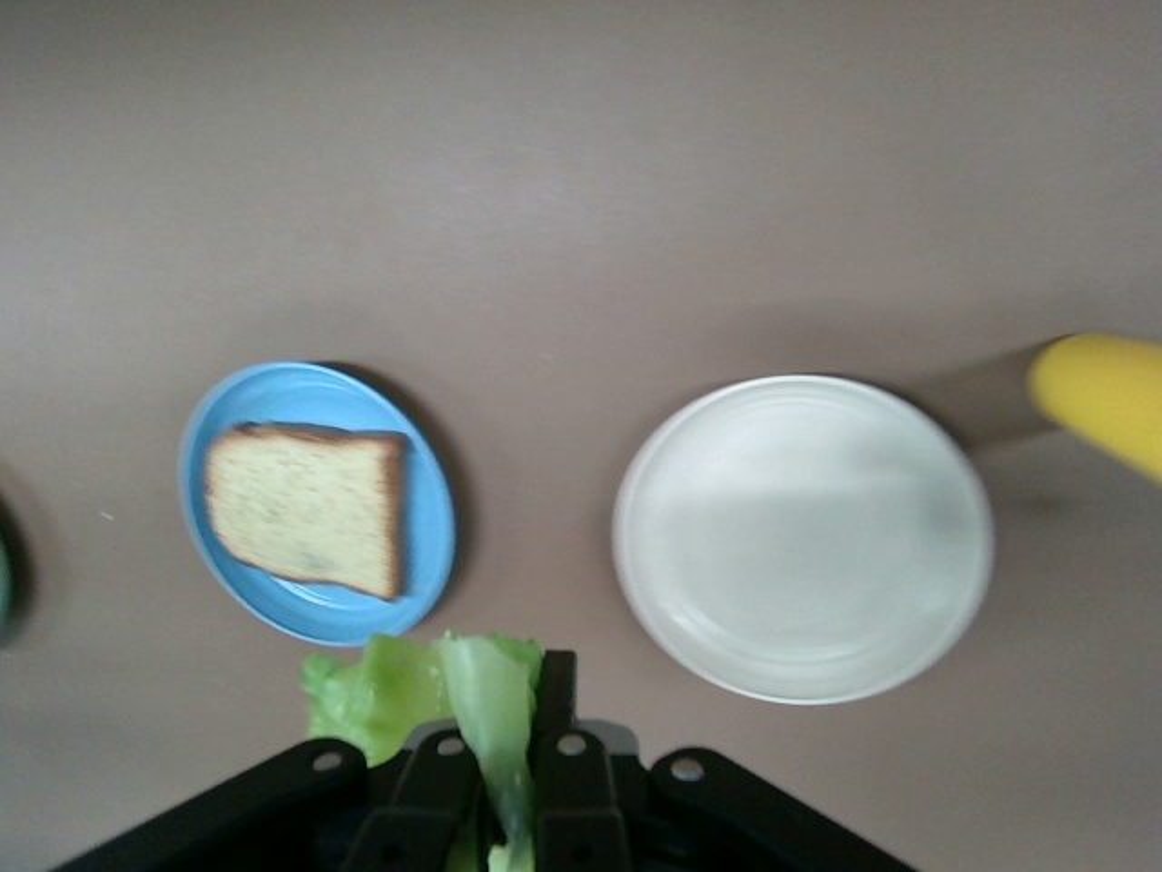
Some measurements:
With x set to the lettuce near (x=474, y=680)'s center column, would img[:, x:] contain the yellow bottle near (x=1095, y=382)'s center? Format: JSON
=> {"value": "yes"}
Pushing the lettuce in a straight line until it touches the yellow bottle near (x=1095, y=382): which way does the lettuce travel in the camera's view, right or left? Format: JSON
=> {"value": "right"}
